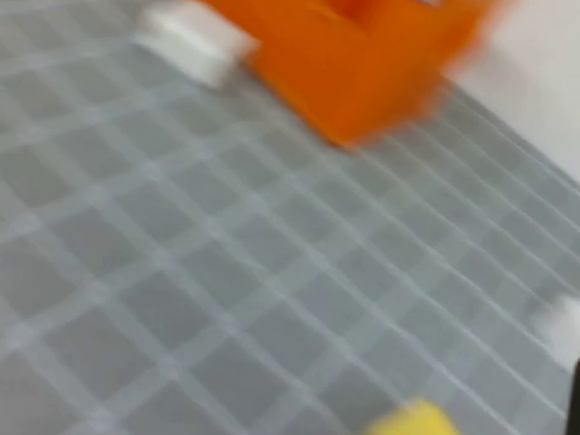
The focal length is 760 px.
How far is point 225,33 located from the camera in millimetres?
476

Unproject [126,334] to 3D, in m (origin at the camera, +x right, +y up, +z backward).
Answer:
(-0.067, -0.048, -0.318)

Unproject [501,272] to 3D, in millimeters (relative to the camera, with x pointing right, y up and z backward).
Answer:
(131, -34, -470)

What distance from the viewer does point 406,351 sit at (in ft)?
1.259

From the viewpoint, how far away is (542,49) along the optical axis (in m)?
0.594

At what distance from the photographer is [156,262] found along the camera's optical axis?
1.156 ft

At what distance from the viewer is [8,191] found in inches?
13.54

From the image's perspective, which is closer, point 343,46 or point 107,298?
point 107,298

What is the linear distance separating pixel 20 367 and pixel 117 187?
0.112m

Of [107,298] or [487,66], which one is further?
[487,66]

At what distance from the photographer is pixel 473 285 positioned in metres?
0.448

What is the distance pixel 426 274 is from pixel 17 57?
25.1 cm

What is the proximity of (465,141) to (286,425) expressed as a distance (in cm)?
31.5

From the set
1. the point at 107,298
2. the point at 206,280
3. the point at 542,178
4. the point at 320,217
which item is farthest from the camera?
the point at 542,178

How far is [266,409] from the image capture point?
0.323 metres

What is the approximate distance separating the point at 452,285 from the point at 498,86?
0.807 feet

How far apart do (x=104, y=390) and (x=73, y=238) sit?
76 mm

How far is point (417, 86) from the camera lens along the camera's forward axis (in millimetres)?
504

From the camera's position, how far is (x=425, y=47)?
45.0 cm

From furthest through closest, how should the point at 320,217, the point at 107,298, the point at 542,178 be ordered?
the point at 542,178
the point at 320,217
the point at 107,298

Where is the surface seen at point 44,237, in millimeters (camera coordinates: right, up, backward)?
(-105, -9, -335)

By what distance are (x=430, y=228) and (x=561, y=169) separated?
198mm

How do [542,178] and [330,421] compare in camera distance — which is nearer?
[330,421]
